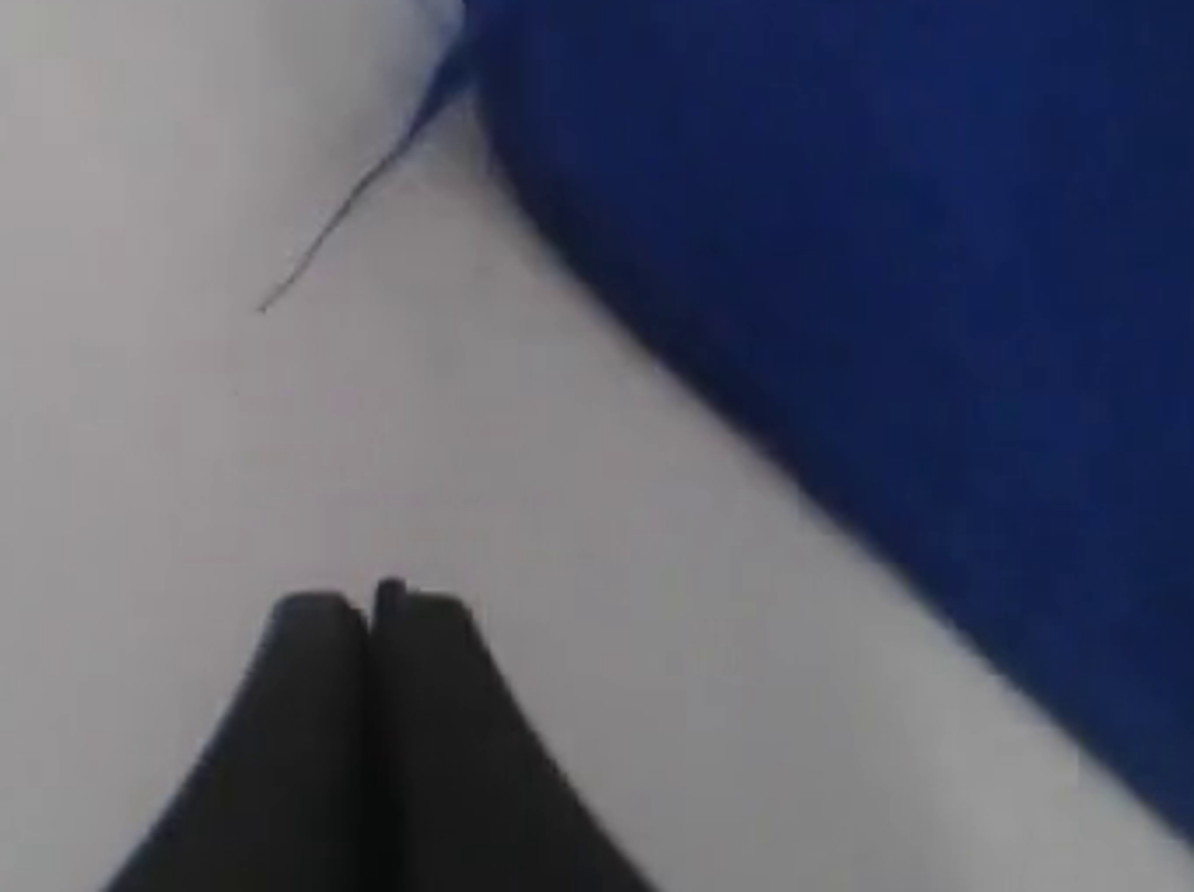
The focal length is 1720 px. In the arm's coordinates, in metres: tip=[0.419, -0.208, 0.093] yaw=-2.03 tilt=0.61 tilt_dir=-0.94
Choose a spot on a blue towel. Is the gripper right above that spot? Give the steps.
Blue towel: at (947, 75)
Going straight down, the gripper lands at: (140, 658)
Gap right in the image ≈ 0.101 m
Gap up in the image ≈ 0.072 m
Image right, in the arm's axes = (cos(yaw), sin(yaw)) = (cos(-2.03), sin(-2.03)) = (-0.443, -0.896)
Image up, in the arm's axes = (-sin(yaw), cos(yaw)) = (0.896, -0.443)
Move = gap right × image right + gap up × image up = 0.101 × (-0.443, -0.896) + 0.072 × (0.896, -0.443) = (0.020, -0.122) m
Goal = tip + move = (0.419, -0.208) + (0.020, -0.122) = (0.439, -0.330) m
Distance to move = √(0.020² + (-0.122)²) = 0.124 m
Lined up (within 0.02 m)? 0.124 ≥ 0.02, so no
